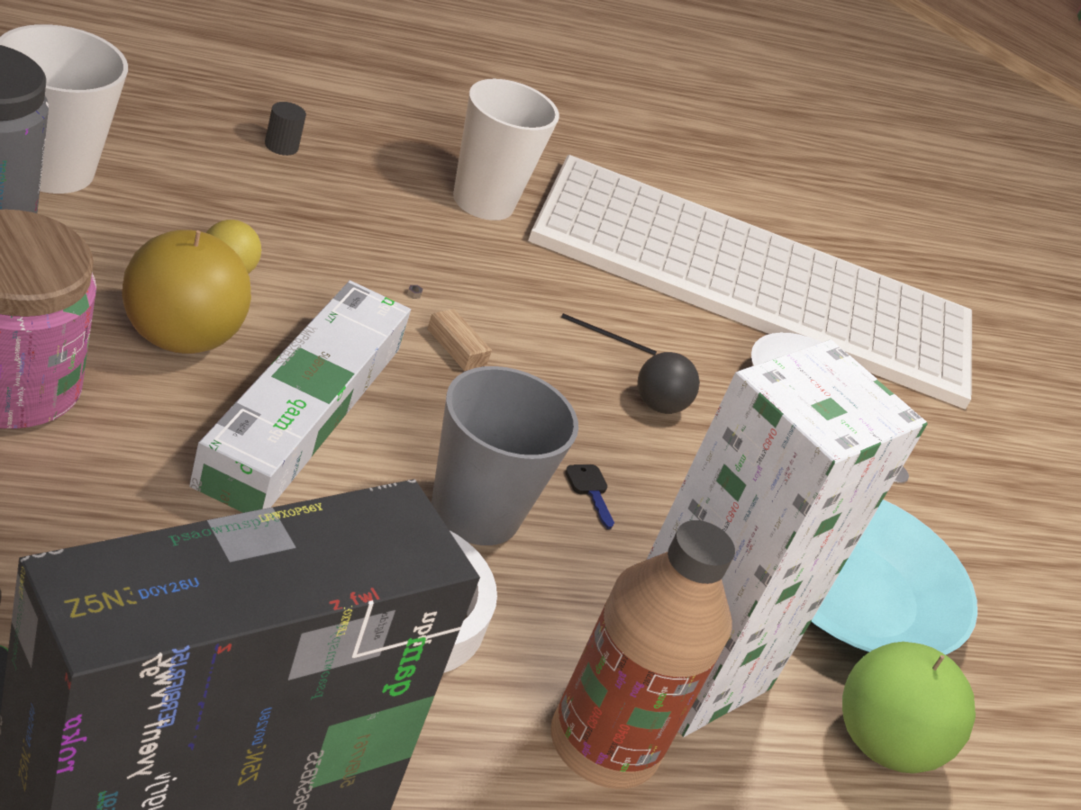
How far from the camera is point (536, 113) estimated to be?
47.39 inches

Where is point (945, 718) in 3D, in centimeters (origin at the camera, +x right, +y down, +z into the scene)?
(22.1, 17.1, 85.6)

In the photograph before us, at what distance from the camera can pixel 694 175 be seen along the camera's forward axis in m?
1.36

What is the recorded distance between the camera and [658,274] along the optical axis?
1.20 meters

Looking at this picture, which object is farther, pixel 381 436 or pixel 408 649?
pixel 381 436

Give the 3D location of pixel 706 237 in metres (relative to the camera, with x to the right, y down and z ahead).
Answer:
(0.133, -0.134, 1.253)

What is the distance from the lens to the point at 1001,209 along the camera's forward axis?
148.3 centimetres

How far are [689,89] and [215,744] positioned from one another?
101.2 cm

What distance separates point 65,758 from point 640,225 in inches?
30.19

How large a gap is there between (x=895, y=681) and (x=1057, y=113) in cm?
102.5

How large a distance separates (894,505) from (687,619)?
335mm

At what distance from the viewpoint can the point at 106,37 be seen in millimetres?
1253

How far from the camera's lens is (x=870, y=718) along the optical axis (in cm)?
86.5

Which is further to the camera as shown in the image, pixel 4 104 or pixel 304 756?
pixel 4 104

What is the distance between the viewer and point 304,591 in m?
0.59

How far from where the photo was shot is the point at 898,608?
3.275 feet

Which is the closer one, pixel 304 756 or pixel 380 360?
pixel 304 756
